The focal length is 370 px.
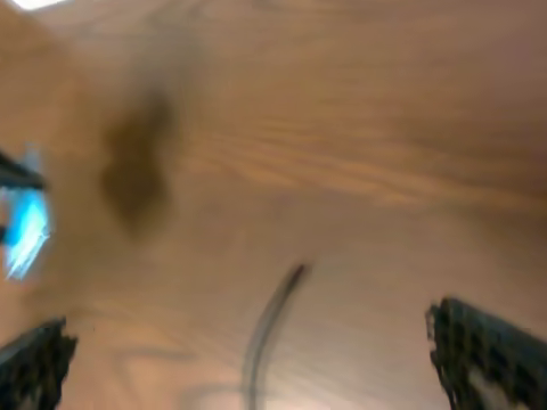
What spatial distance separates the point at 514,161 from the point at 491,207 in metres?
0.04

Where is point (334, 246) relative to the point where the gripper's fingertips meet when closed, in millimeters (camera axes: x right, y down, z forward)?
(61, 1, 229)

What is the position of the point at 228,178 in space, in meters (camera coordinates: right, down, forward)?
(-0.049, -0.029, 0.396)

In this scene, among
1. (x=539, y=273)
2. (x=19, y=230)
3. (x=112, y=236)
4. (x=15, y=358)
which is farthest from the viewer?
(x=112, y=236)

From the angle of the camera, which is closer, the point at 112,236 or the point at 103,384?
the point at 103,384

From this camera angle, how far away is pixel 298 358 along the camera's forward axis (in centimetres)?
30.8

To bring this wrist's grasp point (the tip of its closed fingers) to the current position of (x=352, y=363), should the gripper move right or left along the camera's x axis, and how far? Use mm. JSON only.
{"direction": "right", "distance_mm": 70}

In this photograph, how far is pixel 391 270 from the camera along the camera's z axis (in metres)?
0.30

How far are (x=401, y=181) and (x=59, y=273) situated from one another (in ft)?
1.44

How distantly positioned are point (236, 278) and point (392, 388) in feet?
0.52

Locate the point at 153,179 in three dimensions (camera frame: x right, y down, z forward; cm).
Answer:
(-15.0, -3.2, 44.9)

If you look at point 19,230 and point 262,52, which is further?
point 262,52

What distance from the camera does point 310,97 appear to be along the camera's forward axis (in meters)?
0.38

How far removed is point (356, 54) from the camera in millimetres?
373

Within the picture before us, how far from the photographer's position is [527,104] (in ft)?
0.96

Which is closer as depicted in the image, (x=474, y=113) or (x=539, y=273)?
(x=539, y=273)

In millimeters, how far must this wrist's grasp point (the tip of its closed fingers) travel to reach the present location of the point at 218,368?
271

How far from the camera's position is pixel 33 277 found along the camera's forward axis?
1.630 feet

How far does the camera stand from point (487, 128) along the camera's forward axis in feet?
0.99

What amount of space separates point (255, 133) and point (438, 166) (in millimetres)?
181

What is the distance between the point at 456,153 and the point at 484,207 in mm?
48

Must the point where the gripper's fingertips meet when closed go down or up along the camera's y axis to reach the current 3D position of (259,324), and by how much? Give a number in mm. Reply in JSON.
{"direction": "down", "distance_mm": 72}

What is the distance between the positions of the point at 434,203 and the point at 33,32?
885 mm

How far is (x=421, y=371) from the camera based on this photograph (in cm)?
27.0

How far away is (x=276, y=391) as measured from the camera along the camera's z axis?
0.31 meters

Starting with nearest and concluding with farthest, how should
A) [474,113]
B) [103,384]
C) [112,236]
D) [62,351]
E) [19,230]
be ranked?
[62,351], [474,113], [19,230], [103,384], [112,236]

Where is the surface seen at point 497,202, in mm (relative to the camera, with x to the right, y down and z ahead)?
(160, -2, 282)
